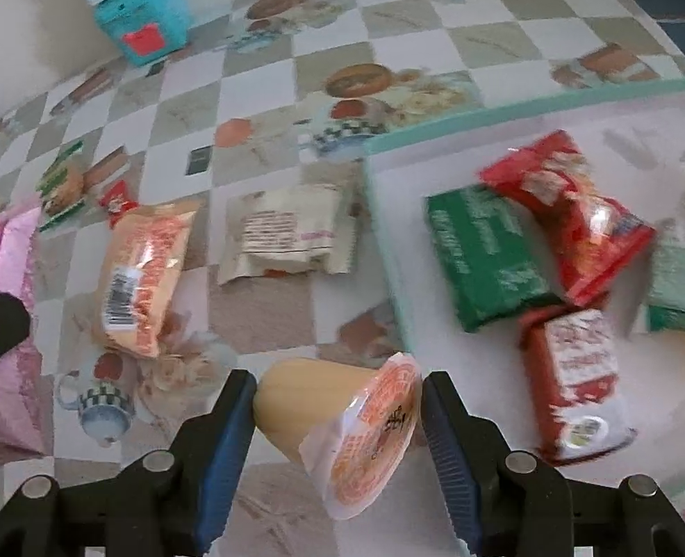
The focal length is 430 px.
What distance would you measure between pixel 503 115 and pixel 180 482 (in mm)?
250

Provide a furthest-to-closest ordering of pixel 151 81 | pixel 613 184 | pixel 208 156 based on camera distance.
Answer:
pixel 151 81, pixel 208 156, pixel 613 184

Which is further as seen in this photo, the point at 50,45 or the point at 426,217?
the point at 50,45

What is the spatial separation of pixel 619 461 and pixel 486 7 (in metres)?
0.366

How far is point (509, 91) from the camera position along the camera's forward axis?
0.881ft

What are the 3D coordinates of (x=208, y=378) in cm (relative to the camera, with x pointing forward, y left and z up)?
(23.3, 7.7, -5.8)

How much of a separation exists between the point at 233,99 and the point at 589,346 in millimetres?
311

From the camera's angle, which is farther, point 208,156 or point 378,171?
point 208,156

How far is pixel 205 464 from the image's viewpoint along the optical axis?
0.074 m

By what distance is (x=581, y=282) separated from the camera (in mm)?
178

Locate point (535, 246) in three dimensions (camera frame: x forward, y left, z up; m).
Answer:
(0.196, -0.095, 0.015)

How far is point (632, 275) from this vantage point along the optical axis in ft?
0.657

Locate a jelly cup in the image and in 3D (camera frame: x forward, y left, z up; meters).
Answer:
[348,421], at (0.090, -0.001, -0.032)

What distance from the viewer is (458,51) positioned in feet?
0.971

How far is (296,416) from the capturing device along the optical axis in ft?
0.312

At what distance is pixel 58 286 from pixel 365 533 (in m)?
0.286

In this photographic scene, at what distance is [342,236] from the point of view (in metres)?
0.234

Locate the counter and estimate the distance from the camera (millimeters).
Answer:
(299, 112), 299 millimeters

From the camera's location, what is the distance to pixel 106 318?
0.222 metres

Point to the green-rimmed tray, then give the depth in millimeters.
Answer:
[383, 237], 211 millimeters
